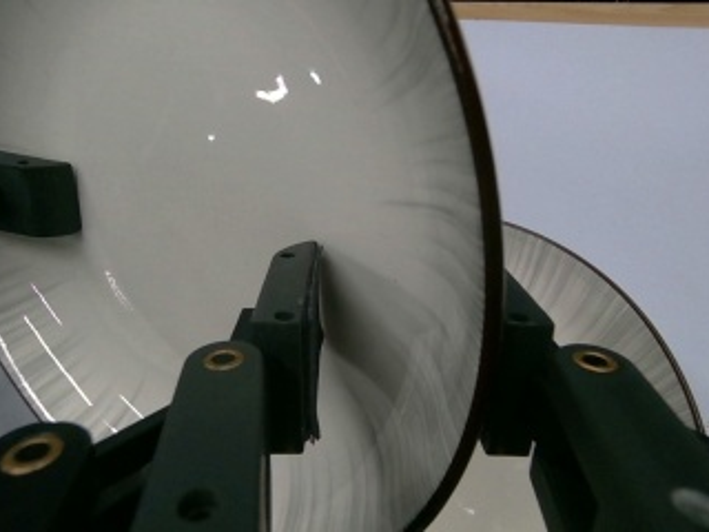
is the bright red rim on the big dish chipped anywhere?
The rim is dark brown, not red; no chips visible.
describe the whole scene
Dark gripper fingers with brass-coloured bushings straddle the rim of a large, glossy off-white dish. A second, similar dish sits partly hidden behind it at lower right. The background is a plain pale bluish surface with a wood-toned strip along the top right.
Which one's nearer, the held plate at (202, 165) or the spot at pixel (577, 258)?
The held plate at (202, 165) sits closer.
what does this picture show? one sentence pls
A close-up of dark gripper fingers on either side of the edge of a shiny off-white dish with a dark rim, with a similar dish partly visible behind it.
